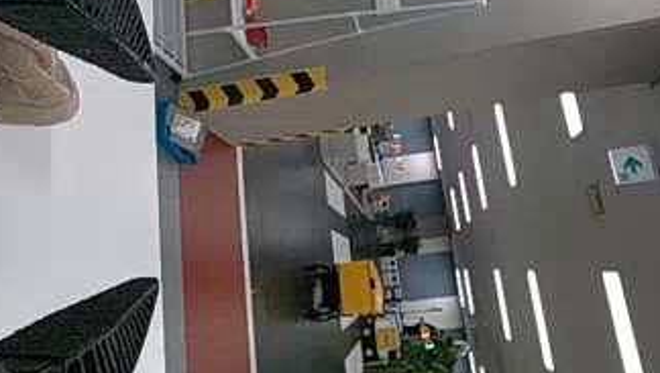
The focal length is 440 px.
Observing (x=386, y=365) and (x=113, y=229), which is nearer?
(x=113, y=229)

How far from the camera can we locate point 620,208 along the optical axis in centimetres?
327.8

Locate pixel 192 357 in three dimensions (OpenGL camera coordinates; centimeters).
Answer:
(-66.6, -82.7, -214.1)

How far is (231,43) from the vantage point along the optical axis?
228.0cm

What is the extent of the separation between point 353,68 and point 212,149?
107.7cm

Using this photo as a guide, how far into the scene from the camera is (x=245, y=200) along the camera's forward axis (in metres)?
3.210

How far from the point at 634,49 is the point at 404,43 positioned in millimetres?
1177

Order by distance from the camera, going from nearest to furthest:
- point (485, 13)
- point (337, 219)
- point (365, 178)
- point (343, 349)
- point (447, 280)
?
point (485, 13) < point (343, 349) < point (337, 219) < point (365, 178) < point (447, 280)

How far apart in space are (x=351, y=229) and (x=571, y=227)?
5.072m

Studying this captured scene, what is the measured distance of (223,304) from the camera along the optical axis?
2.584 meters

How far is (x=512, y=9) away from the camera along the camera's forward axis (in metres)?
2.060

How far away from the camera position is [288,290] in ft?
13.035

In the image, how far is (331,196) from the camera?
7.041 m

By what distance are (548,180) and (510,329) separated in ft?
12.681

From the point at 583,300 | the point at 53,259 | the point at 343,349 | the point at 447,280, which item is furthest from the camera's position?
the point at 447,280

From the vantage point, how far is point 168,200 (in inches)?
83.45

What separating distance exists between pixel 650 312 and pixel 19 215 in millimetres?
3757

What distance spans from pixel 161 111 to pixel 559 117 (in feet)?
12.179

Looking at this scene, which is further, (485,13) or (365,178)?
(365,178)

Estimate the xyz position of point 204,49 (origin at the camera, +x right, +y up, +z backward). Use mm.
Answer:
(-661, 719, -2303)

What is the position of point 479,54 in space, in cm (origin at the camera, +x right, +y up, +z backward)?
(71.2, 63.2, -209.4)

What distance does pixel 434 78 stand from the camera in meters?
2.287

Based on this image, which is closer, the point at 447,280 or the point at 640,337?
the point at 640,337
